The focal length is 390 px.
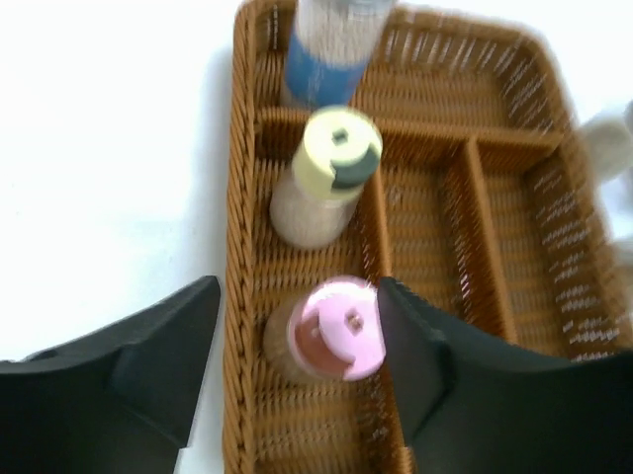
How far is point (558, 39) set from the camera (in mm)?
467

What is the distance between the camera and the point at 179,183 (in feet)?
1.041

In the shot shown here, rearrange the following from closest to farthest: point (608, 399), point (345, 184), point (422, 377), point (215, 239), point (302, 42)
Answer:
1. point (608, 399)
2. point (422, 377)
3. point (345, 184)
4. point (302, 42)
5. point (215, 239)

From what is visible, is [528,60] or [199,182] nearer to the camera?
[199,182]

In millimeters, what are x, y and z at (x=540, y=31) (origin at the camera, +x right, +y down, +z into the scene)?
(282, -259, 466)

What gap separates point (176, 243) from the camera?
0.302 m

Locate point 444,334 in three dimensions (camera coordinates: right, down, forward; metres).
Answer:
(0.030, 0.021, 0.086)

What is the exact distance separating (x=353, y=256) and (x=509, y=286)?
0.467 ft

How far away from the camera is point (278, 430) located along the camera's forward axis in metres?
0.265

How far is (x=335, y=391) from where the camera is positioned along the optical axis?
11.10 inches

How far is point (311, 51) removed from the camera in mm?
256

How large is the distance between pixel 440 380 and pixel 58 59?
0.402 m

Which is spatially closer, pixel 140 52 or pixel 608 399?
pixel 608 399

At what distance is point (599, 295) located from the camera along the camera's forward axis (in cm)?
29.7

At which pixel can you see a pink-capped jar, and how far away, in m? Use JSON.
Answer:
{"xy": [336, 331], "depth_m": 0.183}

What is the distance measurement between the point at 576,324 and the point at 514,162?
5.84 inches

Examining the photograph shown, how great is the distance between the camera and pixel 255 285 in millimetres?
289

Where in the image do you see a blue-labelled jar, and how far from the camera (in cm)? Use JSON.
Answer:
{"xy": [326, 59], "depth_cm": 25.5}

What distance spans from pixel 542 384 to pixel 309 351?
5.88 inches

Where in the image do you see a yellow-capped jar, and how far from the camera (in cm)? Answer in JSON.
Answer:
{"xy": [336, 158], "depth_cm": 21.7}
